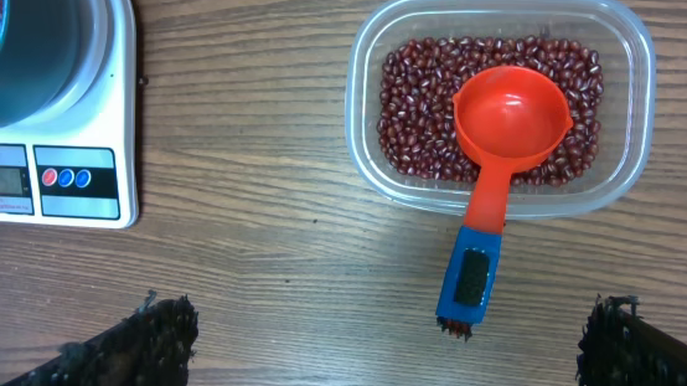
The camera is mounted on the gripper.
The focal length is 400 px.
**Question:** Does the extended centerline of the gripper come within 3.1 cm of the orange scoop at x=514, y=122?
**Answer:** No.

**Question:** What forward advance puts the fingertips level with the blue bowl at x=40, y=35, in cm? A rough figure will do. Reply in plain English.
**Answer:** The approach depth from the fingertips to the blue bowl at x=40, y=35 is about 17 cm.

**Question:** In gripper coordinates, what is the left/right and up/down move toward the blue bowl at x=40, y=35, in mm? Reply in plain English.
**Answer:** The alignment correction needed for the blue bowl at x=40, y=35 in gripper coordinates is 206 mm to the left and 49 mm up.

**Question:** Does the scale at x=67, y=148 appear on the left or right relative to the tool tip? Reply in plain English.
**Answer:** Compared with the jaws, the scale at x=67, y=148 is off to the left.

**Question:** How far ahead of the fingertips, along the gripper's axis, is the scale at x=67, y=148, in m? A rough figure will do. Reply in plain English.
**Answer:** The approach depth from the fingertips to the scale at x=67, y=148 is about 0.21 m.

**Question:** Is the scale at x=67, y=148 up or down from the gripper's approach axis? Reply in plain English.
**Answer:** In the tool frame, pointing straight at the scale at x=67, y=148 requires the gripper to move down.

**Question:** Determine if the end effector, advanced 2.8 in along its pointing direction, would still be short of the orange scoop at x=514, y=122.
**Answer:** Yes.

